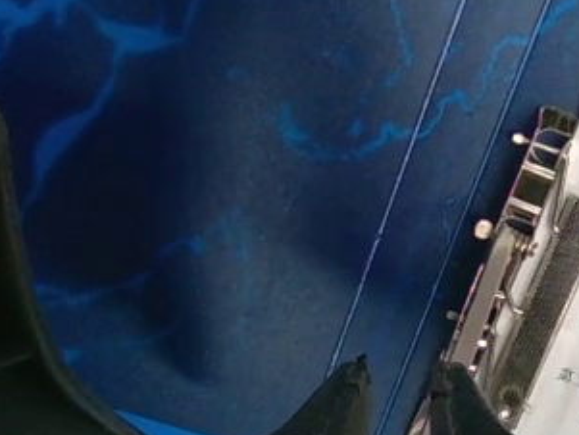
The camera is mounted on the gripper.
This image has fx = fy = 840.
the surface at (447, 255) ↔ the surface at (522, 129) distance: 1.5 inches
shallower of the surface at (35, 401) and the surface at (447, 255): the surface at (35, 401)
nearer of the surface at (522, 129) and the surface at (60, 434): the surface at (60, 434)
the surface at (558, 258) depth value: 8.0 inches
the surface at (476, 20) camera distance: 7.7 inches
